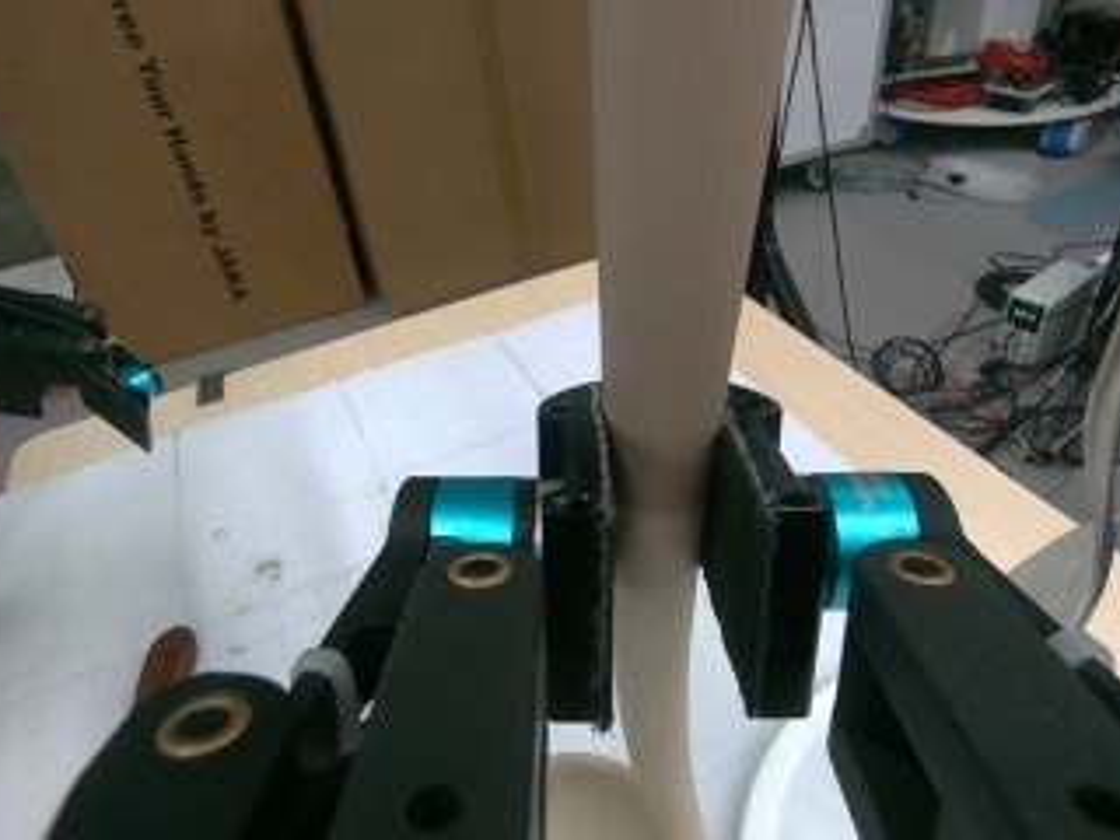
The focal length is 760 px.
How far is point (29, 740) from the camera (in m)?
0.366
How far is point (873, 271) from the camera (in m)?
1.995
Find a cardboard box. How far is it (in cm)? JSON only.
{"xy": [145, 99], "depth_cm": 158.4}
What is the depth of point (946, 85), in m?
2.524
